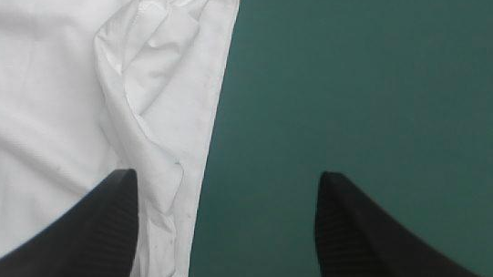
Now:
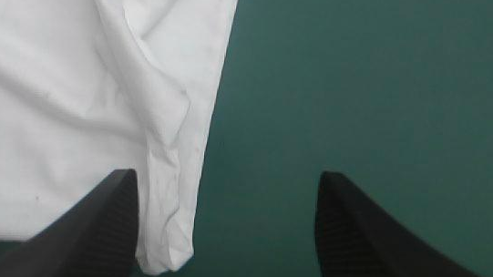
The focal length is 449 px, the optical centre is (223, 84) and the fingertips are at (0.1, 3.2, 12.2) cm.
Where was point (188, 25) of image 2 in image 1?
[180, 102]
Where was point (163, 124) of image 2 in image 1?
[160, 193]
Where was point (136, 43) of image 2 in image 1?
[136, 120]
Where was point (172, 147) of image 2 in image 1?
[169, 213]
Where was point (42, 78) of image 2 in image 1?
[53, 153]
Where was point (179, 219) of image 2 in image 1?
out of view
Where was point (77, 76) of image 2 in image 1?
[83, 151]
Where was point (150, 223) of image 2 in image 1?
out of view
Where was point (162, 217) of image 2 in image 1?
out of view
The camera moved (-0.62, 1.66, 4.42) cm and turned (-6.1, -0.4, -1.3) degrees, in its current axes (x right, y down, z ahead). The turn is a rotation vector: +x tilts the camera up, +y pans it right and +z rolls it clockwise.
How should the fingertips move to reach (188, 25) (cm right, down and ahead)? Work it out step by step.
Match in image 1: (180, 102)
Lens distortion: small
With the camera's turn undone = (180, 102) rotated by (6.1, 0.4, 1.3) degrees = (183, 53)
Parallax in y = 53 − 25 = 28 px
Pixels from centre = 53 − 84 = -31 px
Depth = (focal length × move down − pixels from centre × move ahead) / parallax = (449 × 1.66 − (-31) × 4.42) / 28 = (745.34 − (-137.02)) / 28 = 882.36 / 28 = 31.5 cm
Right of the camera = (x − centre x) × depth / focal length = (188 − 223) × 31.5 / 449 = -2.5 cm
Down from the camera = (y − centre y) × depth / focal length = (25 − 84) × 31.5 / 449 = -4.1 cm
From the fingertips = (right, down, depth) − fingertips = (-2.5, -4.1, 31.5) − (0.1, 3.2, 12.2) = (-2.6, -7.3, 19.3) cm
Between the fingers? no
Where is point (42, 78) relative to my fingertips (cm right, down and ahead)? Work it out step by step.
Match in image 1: (53, 153)
Lens distortion: small
With the camera's turn undone = (53, 153) rotated by (6.1, 0.4, 1.3) degrees = (57, 101)
Parallax in y = 101 − 78 = 23 px
Pixels from centre = 101 − 84 = 17 px
Depth = (focal length × move down − pixels from centre × move ahead) / parallax = (449 × 1.66 − 17 × 4.42) / 23 = (745.34 − 75.14) / 23 = 670.2 / 23 = 29.1 cm
Right of the camera = (x − centre x) × depth / focal length = (42 − 223) × 29.1 / 449 = -11.7 cm
Down from the camera = (y − centre y) × depth / focal length = (78 − 84) × 29.1 / 449 = -0.4 cm
From the fingertips = (right, down, depth) − fingertips = (-11.7, -0.4, 29.1) − (0.1, 3.2, 12.2) = (-11.8, -3.6, 16.9) cm
Between the fingers? no
